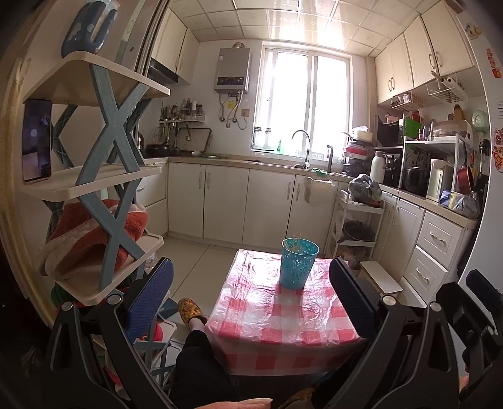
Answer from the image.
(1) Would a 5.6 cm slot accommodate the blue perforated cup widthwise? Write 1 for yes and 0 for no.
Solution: 0
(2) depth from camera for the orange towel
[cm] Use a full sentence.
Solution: The picture puts the orange towel at a depth of 22.0 cm.
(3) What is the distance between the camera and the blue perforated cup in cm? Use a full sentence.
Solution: The camera's distance to the blue perforated cup comes out to 61.4 cm.
